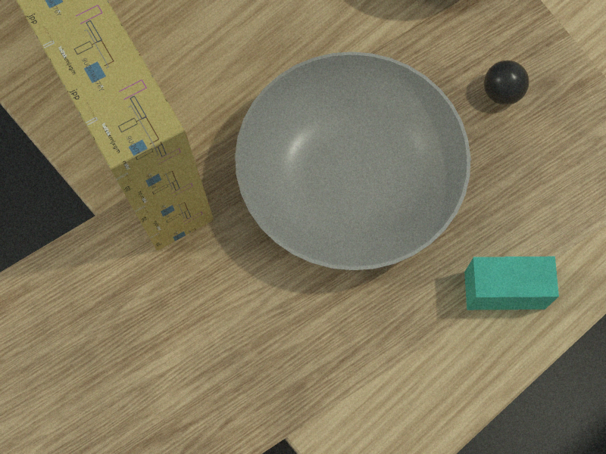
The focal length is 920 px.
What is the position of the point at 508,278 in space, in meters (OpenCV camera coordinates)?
(0.166, 0.042, 0.743)

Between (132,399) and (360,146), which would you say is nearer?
(132,399)

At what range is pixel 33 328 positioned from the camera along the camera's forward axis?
30.75 inches

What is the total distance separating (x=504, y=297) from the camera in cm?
74.0

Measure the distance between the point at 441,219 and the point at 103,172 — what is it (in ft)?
0.995

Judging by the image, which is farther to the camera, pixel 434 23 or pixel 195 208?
pixel 434 23

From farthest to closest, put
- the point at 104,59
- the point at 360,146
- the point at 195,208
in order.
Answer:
1. the point at 360,146
2. the point at 195,208
3. the point at 104,59

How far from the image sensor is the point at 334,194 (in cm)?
81.1

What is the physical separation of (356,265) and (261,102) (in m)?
0.166

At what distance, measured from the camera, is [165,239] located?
786 millimetres

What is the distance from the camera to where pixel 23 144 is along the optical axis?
68.22 inches

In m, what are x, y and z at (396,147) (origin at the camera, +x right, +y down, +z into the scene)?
(0.084, -0.072, 0.824)

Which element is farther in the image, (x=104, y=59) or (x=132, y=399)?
(x=132, y=399)

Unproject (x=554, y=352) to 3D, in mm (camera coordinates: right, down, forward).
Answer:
(211, 105, 771)

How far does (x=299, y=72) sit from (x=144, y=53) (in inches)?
6.26

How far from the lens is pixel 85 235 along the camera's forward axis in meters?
0.806

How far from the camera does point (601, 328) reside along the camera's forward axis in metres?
1.614

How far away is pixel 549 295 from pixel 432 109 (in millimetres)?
191

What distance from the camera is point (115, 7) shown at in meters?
0.877

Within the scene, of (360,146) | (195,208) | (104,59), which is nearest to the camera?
(104,59)

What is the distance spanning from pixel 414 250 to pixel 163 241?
0.215m

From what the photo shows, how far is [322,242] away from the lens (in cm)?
78.7

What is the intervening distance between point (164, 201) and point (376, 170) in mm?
205
